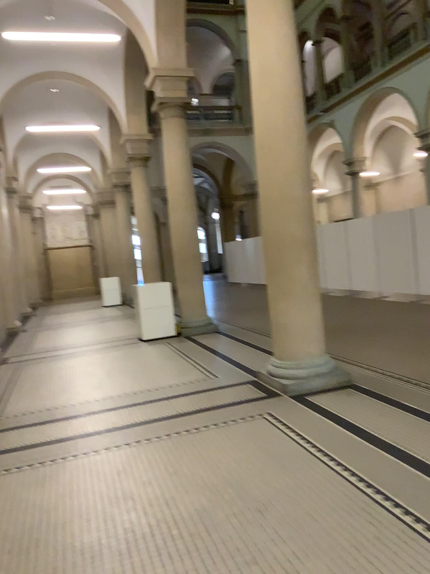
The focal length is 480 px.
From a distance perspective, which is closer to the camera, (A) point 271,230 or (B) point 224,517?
(B) point 224,517

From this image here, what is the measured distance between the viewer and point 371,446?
10.7 feet

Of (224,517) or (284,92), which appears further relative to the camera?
(284,92)

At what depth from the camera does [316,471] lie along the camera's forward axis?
9.77 feet

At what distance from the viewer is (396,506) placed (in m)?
2.50

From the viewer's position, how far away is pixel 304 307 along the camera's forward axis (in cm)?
466

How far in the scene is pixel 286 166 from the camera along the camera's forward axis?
181 inches

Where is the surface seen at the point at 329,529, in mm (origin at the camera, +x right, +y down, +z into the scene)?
(560, 1203, 2367)

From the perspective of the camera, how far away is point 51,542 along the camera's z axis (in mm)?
2492

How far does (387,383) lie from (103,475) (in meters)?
2.69

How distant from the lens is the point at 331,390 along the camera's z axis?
14.6 ft

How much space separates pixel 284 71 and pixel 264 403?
310cm

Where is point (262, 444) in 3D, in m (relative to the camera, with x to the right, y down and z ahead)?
(0.33, 1.15, 3.47)

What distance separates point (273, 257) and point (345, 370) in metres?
1.33

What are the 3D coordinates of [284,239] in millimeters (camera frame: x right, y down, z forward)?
(665, -440, 4648)

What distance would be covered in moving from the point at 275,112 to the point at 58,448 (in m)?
3.52

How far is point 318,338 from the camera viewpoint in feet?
15.4

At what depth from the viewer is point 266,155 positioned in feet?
15.0

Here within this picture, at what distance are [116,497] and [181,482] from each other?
1.32ft

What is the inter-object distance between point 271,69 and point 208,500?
372 centimetres
